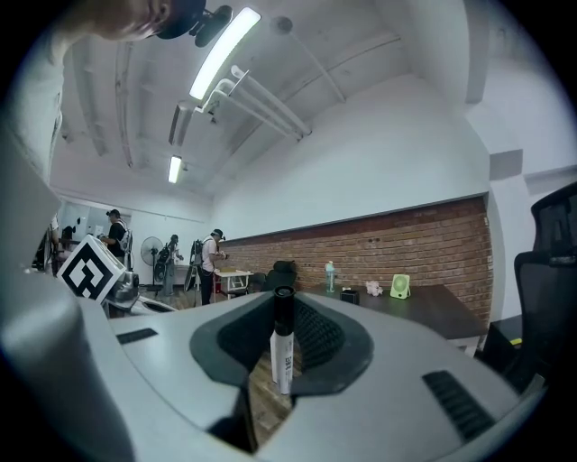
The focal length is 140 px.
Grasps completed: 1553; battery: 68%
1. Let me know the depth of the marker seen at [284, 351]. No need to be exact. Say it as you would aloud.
Ten centimetres
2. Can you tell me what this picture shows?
A wide-angle view from a gripper holding a black and white marker in a workshop-like room, with people standing at the left and a dark table with small items on the right.
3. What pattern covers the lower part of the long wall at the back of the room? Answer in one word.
Brick
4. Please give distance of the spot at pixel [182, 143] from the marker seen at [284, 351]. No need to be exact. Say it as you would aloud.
Two hundred eighty-seven centimetres
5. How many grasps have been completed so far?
1553 grasps
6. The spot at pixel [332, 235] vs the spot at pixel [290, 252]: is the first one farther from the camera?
No
